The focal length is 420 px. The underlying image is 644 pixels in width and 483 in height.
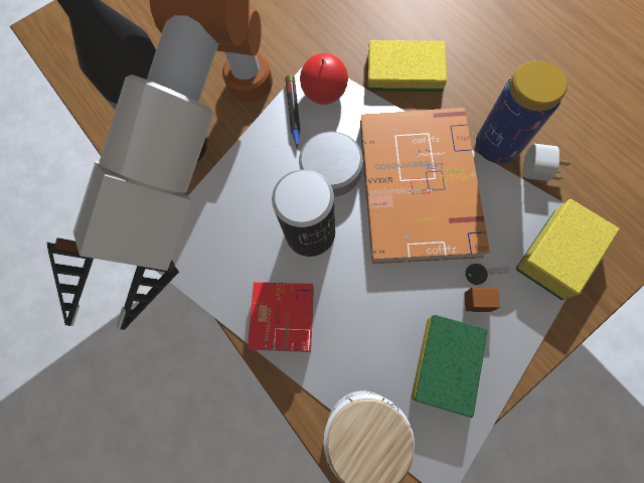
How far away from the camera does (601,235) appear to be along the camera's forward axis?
1.619 ft

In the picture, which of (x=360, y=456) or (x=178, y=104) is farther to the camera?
(x=360, y=456)

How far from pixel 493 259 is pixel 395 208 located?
0.14m

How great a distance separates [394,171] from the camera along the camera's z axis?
54.8cm

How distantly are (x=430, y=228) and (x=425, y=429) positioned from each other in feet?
0.77

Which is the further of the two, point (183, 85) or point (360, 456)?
point (360, 456)

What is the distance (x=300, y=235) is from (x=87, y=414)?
3.334ft

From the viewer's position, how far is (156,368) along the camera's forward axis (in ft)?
3.78

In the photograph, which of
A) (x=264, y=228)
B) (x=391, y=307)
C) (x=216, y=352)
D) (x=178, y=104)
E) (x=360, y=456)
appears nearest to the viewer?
(x=178, y=104)

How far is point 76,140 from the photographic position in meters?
1.39

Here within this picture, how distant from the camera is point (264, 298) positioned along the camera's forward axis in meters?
0.50

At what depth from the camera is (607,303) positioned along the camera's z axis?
0.51 metres

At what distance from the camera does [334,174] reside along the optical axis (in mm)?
539

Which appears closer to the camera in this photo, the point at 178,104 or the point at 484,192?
the point at 178,104

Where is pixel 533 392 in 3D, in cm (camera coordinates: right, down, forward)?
(55.4, 39.6, 109.0)

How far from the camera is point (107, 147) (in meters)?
0.31

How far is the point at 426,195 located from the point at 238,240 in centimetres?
25.2

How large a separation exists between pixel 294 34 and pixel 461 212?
0.39m

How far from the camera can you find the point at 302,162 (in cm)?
54.7

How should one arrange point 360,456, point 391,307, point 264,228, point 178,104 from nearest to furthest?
point 178,104, point 360,456, point 391,307, point 264,228

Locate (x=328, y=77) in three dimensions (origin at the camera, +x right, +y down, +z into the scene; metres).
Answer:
(0.009, -0.219, 0.558)

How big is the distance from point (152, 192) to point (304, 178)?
0.17m

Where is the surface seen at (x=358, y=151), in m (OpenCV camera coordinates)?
(0.048, -0.118, 0.548)
